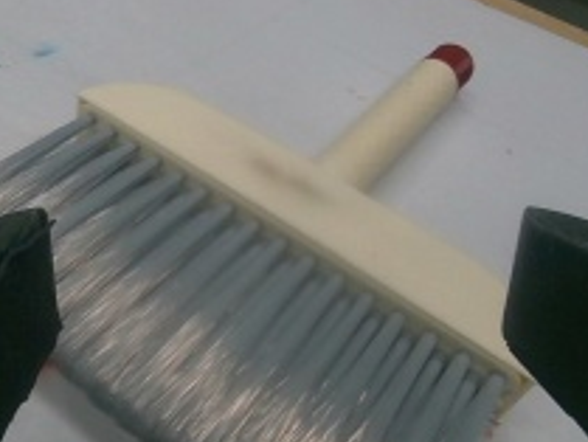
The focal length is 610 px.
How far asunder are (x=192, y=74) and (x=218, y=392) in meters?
0.163

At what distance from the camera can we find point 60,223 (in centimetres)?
16.4

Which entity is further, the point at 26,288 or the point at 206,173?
the point at 206,173

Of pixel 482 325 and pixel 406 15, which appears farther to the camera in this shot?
pixel 406 15

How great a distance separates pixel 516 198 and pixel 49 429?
20.2cm

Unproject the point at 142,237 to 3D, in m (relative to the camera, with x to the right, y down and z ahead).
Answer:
(-0.043, 0.005, 0.167)

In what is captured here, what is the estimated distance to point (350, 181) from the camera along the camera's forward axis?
0.716ft

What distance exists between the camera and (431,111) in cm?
26.4

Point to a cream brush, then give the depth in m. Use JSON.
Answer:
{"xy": [299, 237], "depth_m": 0.176}

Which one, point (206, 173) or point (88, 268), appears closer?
point (88, 268)

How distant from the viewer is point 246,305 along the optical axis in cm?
16.1

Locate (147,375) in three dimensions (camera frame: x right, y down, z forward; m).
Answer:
(-0.035, 0.036, 0.141)

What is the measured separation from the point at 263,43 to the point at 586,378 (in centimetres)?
24.8

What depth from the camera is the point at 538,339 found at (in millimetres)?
94

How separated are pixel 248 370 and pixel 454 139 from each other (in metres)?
0.173

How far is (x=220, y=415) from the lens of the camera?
0.139 m

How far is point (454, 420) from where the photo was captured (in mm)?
152

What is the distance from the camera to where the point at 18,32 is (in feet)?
0.830
